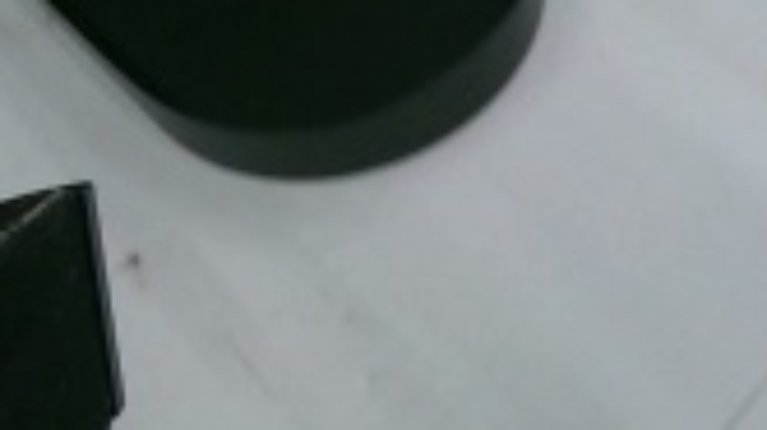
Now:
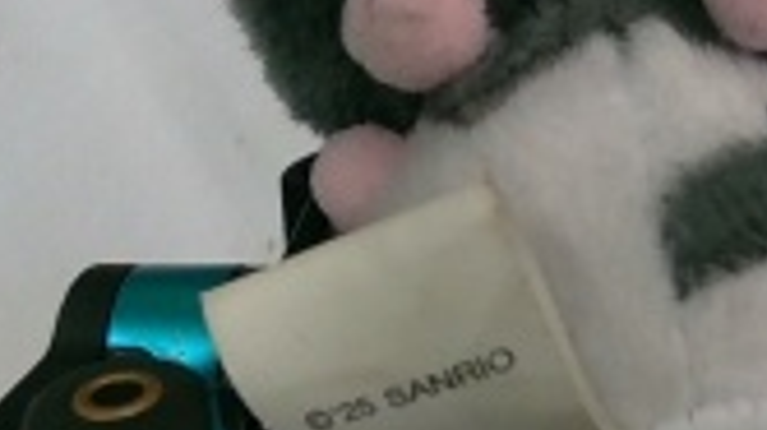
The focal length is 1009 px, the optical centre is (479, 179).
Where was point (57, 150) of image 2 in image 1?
out of view
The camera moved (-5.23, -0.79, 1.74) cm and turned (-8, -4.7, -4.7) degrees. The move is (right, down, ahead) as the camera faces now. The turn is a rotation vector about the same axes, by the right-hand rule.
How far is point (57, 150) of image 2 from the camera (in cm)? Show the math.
Same point in image 1: out of view, so can't triangulate
Depth by eye ≈ 31.9 cm
